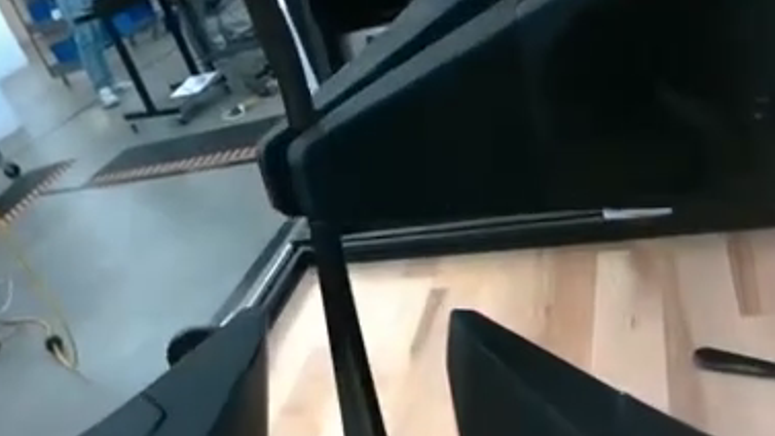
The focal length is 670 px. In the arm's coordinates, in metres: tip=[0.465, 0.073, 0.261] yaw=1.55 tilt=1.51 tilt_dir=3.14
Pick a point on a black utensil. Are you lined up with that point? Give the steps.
Black utensil: pixel (712, 358)
Spot straight below the gripper: (361, 336)
Gap right in the image ~ 0.167 m
Gap up in the image ~ 0.240 m (measured in the arm's xy plane; from this camera angle, the point appears below the landing spot)
Image right, in the arm's axes = (cos(yaw), sin(yaw)) = (cos(1.55), sin(1.55)) = (0.021, 1.000)
Image up, in the arm's axes = (-sin(yaw), cos(yaw)) = (-1.000, 0.021)
Move = gap right * image right + gap up * image up = 0.167 * (0.021, 1.000) + 0.240 * (-1.000, 0.021) = (-0.236, 0.172) m
New position = tip + move = (0.465, 0.073) + (-0.236, 0.172) = (0.229, 0.245) m
Distance to move = sqrt((-0.236)**2 + 0.172**2) = 0.292 m
Lined up (within 0.02 m)? 0.292 >= 0.02, so no
